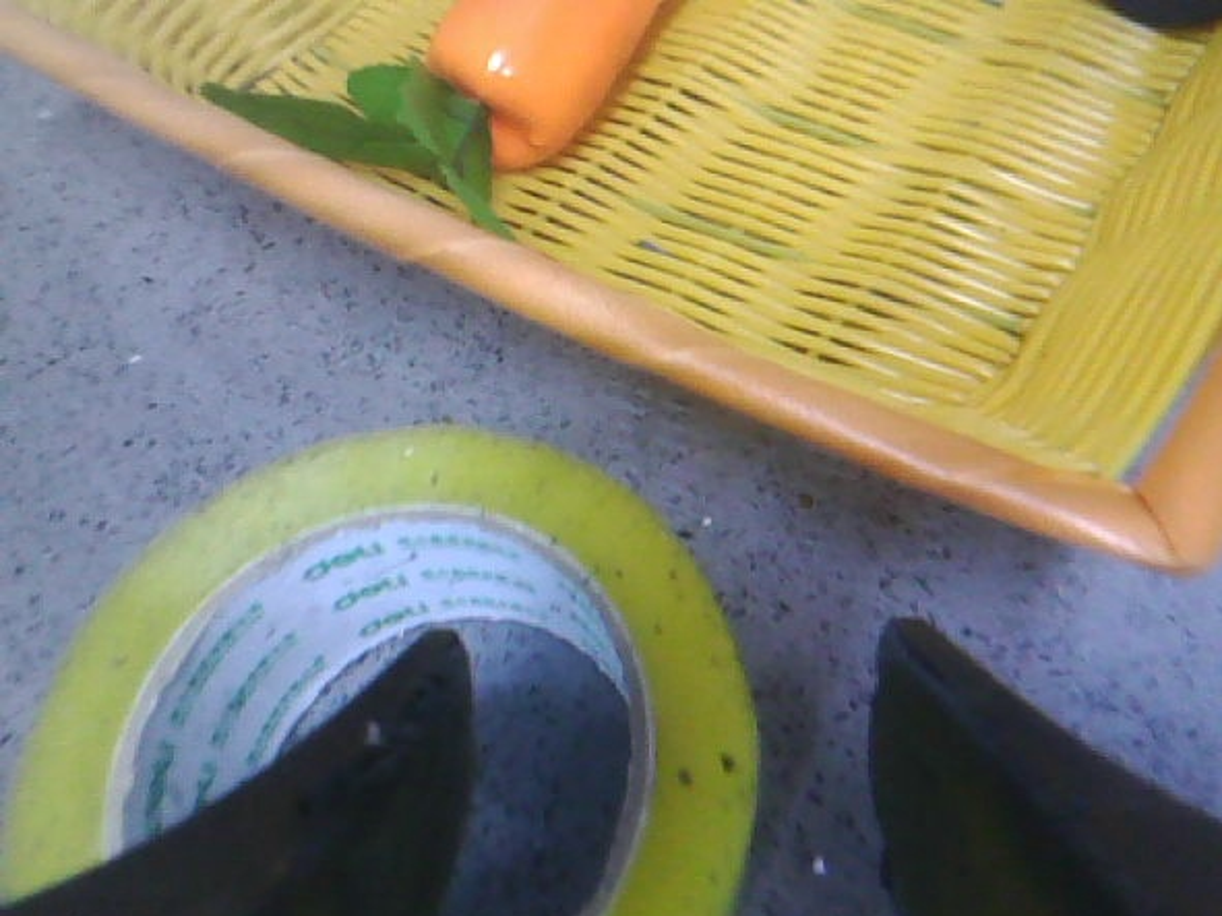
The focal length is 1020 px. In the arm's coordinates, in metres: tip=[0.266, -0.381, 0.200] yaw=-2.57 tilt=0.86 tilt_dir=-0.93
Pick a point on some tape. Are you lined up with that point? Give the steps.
Tape: pixel (369, 538)
Where the gripper would land, going straight down: (667, 794)
Gap right in the image ≈ -0.053 m
Gap up in the image ≈ 0.045 m
Image right, in the arm's axes = (cos(yaw), sin(yaw)) = (cos(-2.57), sin(-2.57)) = (-0.841, -0.541)
Image up, in the arm's axes = (-sin(yaw), cos(yaw)) = (0.541, -0.841)
Move = gap right × image right + gap up × image up = -0.053 × (-0.841, -0.541) + 0.045 × (0.541, -0.841) = (0.069, -0.009) m
Goal = tip + move = (0.266, -0.381) + (0.069, -0.009) = (0.335, -0.390) m
Distance to move = √(0.069² + (-0.009)²) = 0.070 m
Lined up (within 0.02 m)? 0.070 ≥ 0.02, so no
